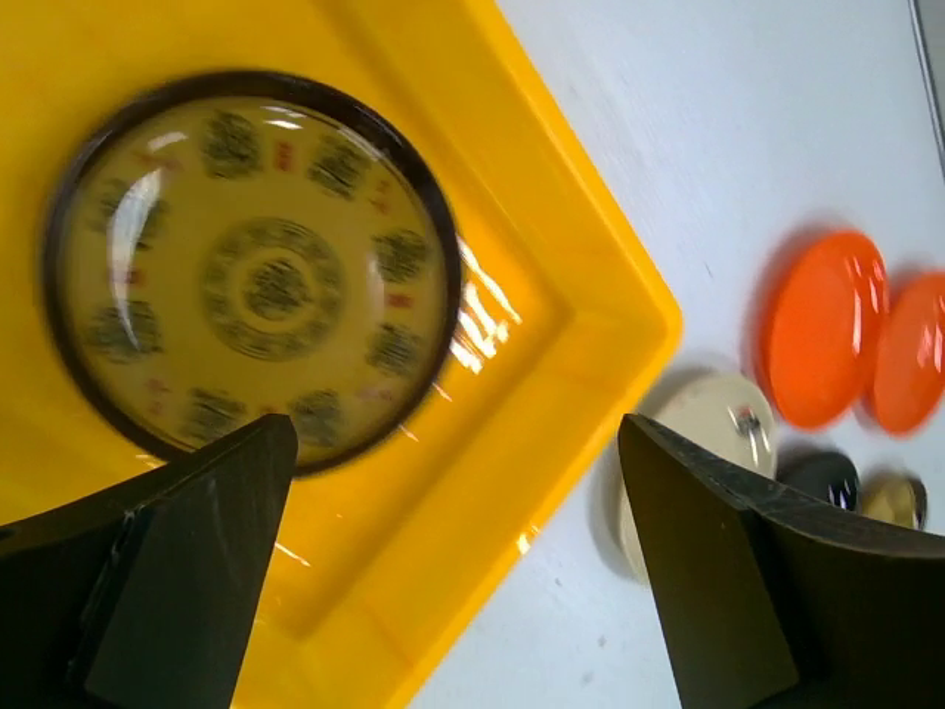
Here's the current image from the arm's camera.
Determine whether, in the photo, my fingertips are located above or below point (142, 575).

Above

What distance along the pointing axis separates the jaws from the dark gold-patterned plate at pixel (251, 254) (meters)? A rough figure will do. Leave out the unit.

0.09

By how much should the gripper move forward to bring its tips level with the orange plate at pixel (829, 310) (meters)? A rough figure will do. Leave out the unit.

0.22

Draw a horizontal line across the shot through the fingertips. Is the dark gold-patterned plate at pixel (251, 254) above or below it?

Above

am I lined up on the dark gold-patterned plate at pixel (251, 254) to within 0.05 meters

No

